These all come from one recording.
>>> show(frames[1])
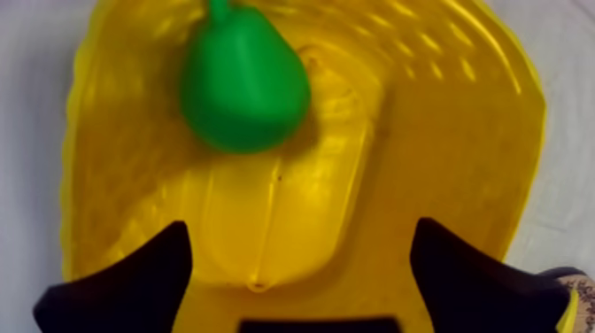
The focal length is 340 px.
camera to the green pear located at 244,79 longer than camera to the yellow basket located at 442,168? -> no
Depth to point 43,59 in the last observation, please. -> Close to 18.7 cm.
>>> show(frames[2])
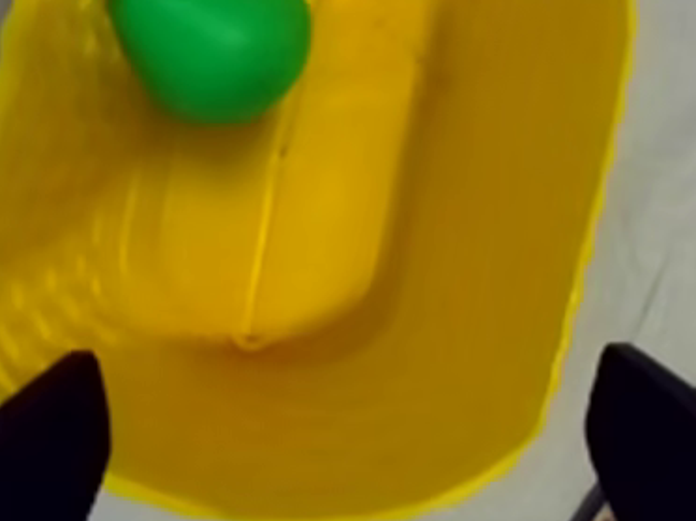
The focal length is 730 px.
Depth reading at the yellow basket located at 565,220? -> 23.3 cm.
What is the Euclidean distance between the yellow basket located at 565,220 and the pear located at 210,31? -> Straight line: 13.5 cm.
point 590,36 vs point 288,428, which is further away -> Point 288,428 is the more distant one.
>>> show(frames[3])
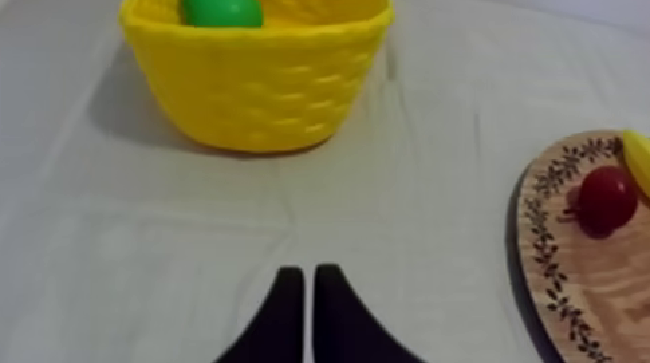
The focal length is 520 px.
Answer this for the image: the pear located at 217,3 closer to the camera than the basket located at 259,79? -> no
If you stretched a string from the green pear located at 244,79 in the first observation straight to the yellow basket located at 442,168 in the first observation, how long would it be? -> I get 11.4 cm.
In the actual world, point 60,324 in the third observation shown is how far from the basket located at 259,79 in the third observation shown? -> Around 20.8 cm.
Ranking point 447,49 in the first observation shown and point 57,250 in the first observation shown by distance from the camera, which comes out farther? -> Point 57,250 in the first observation shown.
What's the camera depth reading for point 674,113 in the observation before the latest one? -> 33.2 cm.
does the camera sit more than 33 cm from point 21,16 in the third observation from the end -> no
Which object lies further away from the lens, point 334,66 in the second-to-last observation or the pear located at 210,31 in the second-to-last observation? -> Point 334,66 in the second-to-last observation sits farther back.
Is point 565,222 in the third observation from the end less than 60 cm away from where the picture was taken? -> yes
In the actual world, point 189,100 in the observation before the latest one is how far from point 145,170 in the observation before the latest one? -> approx 5.5 cm
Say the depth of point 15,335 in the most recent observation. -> The camera is 27.9 cm from point 15,335 in the most recent observation.
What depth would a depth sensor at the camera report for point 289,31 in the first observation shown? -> 18.9 cm from the camera.
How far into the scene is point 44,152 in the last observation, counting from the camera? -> Estimated at 39.0 cm.
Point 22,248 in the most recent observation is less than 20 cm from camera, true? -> no
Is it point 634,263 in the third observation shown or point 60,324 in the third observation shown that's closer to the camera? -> That's point 60,324 in the third observation shown.
